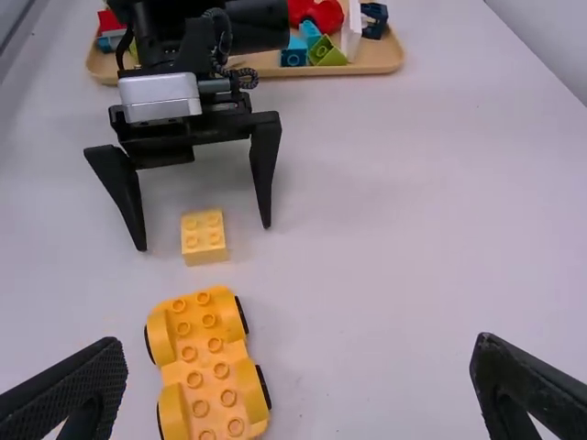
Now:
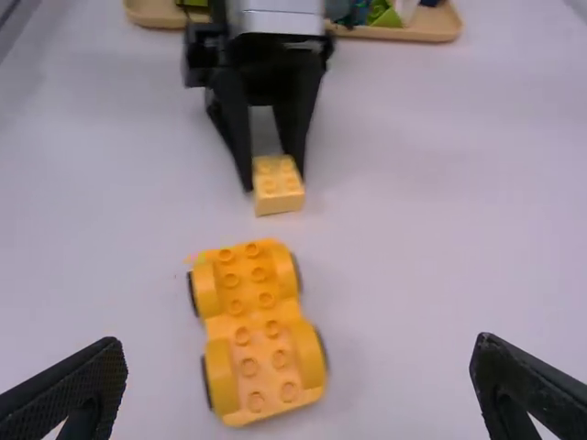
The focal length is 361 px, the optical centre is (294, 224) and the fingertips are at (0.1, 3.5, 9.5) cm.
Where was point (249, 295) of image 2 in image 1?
[200, 341]
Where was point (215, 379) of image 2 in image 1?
[168, 423]
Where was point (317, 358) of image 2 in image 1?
[260, 395]
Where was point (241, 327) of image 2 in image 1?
[193, 372]
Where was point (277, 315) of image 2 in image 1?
[224, 358]
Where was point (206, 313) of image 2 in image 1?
[160, 361]
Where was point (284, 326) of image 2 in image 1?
[231, 367]
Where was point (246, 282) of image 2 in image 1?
[197, 329]
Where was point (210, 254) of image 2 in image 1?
[164, 306]
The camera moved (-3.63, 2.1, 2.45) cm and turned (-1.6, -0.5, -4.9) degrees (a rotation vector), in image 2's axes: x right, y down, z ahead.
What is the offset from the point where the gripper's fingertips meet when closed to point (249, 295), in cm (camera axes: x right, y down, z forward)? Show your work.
In image 1: (200, 341)
Lens distortion: small
Corrected for the turn = (200, 341) rotated by (1.6, 0.5, 4.9) degrees = (195, 322)
Shift in x = 195 - 249 = -54 px
Pixels from centre = 195 - 294 = -99 px
Depth = (focal length * move right - pixels from centre * move ahead) / shift = (361 * (-3.63) - (-99) * 2.45) / (-54) = (-1310.43 - (-242.55)) / (-54) = -1067.88 / (-54) = 19.8 cm
Right of the camera = (x - centre x) * depth / focal length = (249 - 294) * 19.8 / 361 = -2.5 cm
Down from the camera = (y - centre y) * depth / focal length = (295 - 224) * 19.8 / 361 = 3.9 cm
Offset = (right, down, depth) - fingertips = (-2.5, 3.9, 19.8) - (0.1, 3.5, 9.5) = (-2.6, 0.4, 10.3) cm
Between the fingers? no
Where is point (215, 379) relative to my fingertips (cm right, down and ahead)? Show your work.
In image 1: (168, 423)
Lens distortion: small
Corrected for the turn = (168, 423) rotated by (1.6, 0.5, 4.9) degrees = (157, 398)
Shift in x = 157 - 215 = -58 px
Pixels from centre = 157 - 294 = -137 px
Depth = (focal length * move right - pixels from centre * move ahead) / shift = (361 * (-3.63) - (-137) * 2.45) / (-58) = (-1310.43 - (-335.65)) / (-58) = -974.78 / (-58) = 16.8 cm
Right of the camera = (x - centre x) * depth / focal length = (215 - 294) * 16.8 / 361 = -3.7 cm
Down from the camera = (y - centre y) * depth / focal length = (379 - 224) * 16.8 / 361 = 7.2 cm
Offset = (right, down, depth) - fingertips = (-3.7, 7.2, 16.8) - (0.1, 3.5, 9.5) = (-3.8, 3.7, 7.3) cm
Between the fingers? no
